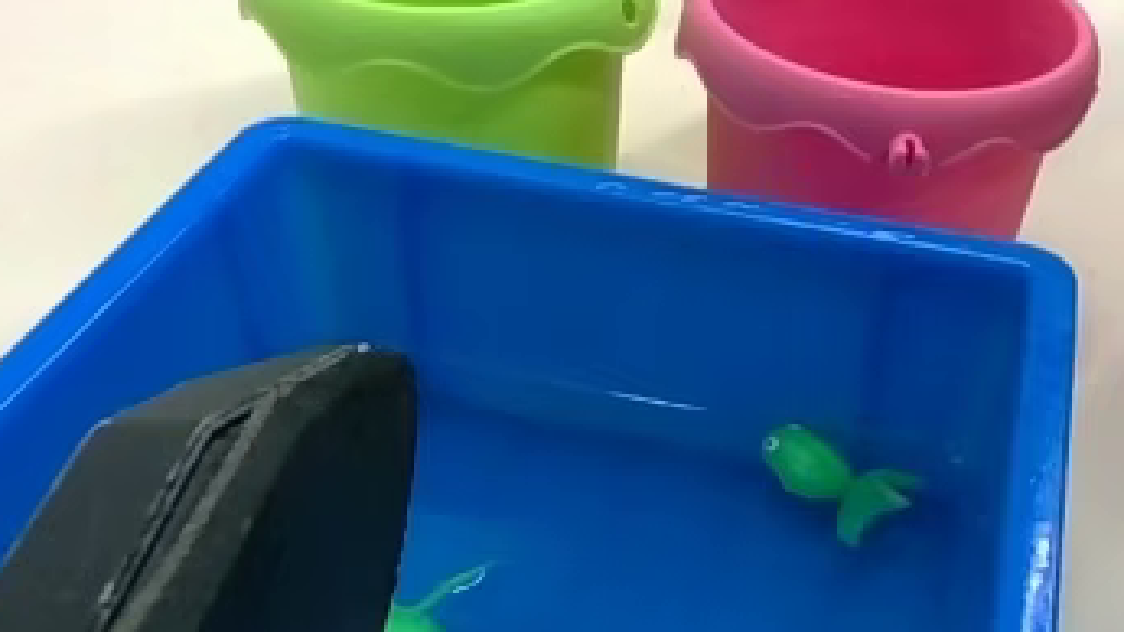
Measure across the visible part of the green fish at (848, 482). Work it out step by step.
Real size ≈ 3.1 cm
Opposite edges: (786, 426), (883, 513)
Size in the image = √((883 - 786)² + (513 - 426)²) = 130 px
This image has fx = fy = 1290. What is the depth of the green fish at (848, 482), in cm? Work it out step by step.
Depth = focal length × real size / size in the image = 1290 × 3.1 / 130 = 30.8 cm
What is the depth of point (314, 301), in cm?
31.6
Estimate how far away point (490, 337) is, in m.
0.323
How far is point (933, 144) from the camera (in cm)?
30.5
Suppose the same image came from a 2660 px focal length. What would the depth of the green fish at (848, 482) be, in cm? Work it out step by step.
Depth = focal length × real size / size in the image = 2660 × 3.1 / 130 = 63.4 cm
